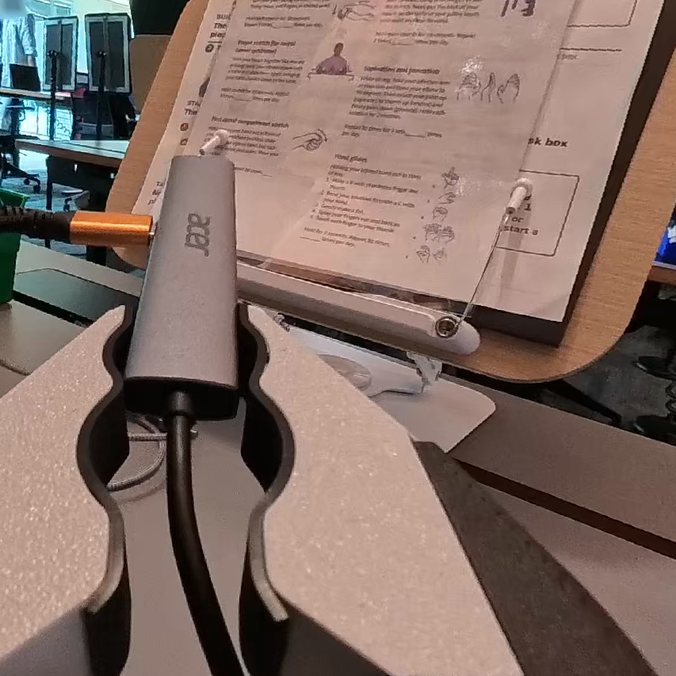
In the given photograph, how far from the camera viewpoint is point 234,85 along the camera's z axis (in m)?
0.45

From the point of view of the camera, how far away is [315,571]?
0.07 meters

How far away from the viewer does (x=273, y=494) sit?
0.281ft

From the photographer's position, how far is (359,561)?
7.7 cm

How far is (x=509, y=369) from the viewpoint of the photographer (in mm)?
367

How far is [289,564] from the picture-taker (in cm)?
7.4

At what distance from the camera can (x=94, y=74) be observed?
276.1 cm

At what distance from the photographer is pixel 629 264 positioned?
368 mm

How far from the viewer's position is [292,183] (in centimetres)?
41.8
